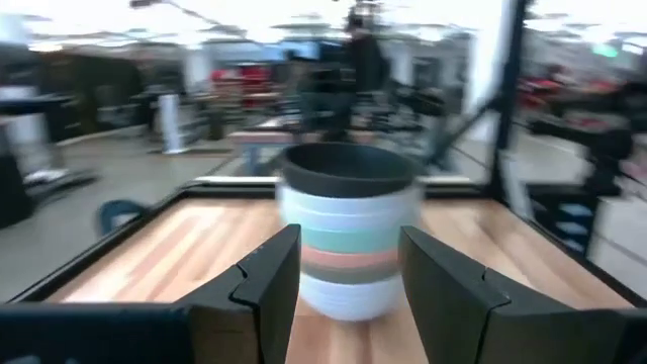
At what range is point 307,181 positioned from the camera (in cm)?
29.6

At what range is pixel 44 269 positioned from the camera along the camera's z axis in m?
2.101

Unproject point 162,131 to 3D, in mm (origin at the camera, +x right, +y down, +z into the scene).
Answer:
(-2619, -847, 5218)

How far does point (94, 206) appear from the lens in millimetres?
3148

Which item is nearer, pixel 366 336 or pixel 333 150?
pixel 366 336

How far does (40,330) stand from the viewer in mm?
34

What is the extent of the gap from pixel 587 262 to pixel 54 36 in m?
5.485

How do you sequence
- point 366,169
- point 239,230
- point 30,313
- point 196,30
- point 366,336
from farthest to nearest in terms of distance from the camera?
point 196,30
point 239,230
point 366,169
point 366,336
point 30,313

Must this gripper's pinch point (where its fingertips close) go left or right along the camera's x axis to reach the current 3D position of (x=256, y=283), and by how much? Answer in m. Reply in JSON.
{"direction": "left", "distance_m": 0.024}

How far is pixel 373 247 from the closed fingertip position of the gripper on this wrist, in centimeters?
19.8

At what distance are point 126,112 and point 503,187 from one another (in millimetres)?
5354

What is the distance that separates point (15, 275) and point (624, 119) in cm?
299.5

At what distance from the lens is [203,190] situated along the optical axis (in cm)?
79.3

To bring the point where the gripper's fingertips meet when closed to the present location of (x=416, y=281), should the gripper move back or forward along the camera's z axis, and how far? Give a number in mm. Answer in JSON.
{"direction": "back", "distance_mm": 18}

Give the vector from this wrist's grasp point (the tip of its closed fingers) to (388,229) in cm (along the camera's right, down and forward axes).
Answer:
(4.7, 2.1, 18.9)

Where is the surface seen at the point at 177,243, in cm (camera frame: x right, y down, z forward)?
(-25.7, 10.1, 56.5)

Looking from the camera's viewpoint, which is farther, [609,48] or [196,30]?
[196,30]

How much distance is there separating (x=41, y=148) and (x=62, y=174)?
396 millimetres

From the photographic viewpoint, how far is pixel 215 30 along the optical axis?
15.420ft

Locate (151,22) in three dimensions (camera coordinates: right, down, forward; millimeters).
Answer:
(-2426, -2252, 4503)

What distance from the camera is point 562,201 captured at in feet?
2.431

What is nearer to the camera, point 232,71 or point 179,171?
point 179,171

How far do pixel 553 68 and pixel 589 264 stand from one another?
4.193 metres

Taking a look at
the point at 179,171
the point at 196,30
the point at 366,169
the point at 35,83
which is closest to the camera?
the point at 366,169

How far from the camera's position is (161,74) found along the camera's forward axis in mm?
4914

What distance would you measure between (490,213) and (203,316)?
741 mm

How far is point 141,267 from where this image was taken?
0.489 m
